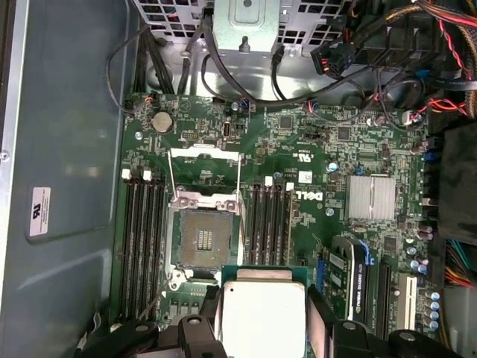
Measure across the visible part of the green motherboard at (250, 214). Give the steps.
True size ≈ 30.1 cm
Edge pixels: (118, 208), (421, 223)
Size in the image = √((421 − 118)² + (223 − 208)²) = 303 px
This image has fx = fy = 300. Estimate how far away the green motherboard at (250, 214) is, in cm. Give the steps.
Distance = focal length × true size / size in the image = 300 × 30.1 / 303 = 29.8 cm
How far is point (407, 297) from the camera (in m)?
0.27
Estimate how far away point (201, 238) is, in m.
0.29
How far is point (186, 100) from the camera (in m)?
0.30
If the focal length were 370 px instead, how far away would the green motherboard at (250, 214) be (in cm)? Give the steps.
Distance = focal length × true size / size in the image = 370 × 30.1 / 303 = 36.8 cm
